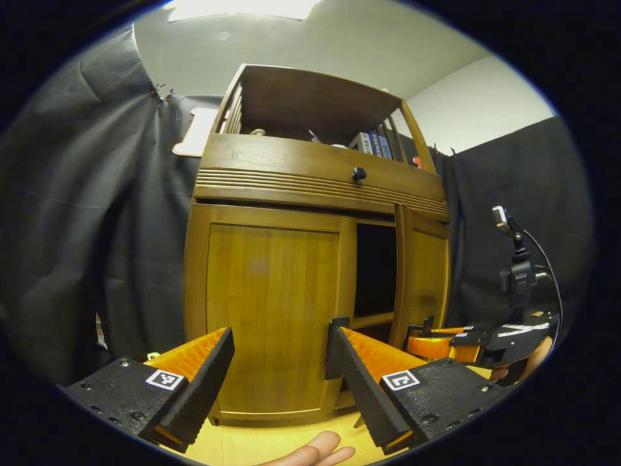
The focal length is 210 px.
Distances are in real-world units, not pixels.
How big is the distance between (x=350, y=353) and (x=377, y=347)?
19mm

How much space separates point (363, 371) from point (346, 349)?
0.034m

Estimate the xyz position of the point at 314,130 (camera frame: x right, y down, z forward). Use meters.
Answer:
(0.028, -0.453, 0.719)

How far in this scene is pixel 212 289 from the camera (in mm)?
237

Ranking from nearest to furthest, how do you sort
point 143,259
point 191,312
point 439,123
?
point 191,312
point 143,259
point 439,123

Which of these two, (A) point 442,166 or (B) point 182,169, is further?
(A) point 442,166

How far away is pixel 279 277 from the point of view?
0.269 meters

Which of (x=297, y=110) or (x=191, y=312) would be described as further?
(x=297, y=110)

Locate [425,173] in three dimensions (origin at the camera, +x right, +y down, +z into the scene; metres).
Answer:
(0.262, -0.151, 0.397)

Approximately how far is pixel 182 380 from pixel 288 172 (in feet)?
0.987

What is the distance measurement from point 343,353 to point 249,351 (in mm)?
183

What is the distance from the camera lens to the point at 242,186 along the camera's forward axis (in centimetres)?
27.2

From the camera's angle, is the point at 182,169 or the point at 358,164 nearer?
the point at 358,164

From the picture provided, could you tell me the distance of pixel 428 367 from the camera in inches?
2.65

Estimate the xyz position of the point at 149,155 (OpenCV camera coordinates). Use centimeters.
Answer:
(-57.5, -33.5, 53.6)

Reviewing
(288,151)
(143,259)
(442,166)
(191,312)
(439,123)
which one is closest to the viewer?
(191,312)

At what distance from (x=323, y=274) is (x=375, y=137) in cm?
59.5

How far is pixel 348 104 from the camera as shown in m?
0.576

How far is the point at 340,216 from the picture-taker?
309 millimetres

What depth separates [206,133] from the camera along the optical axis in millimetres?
637

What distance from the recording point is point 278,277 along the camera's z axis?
0.268 meters

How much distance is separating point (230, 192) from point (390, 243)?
271mm

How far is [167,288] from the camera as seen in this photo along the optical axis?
20.16 inches
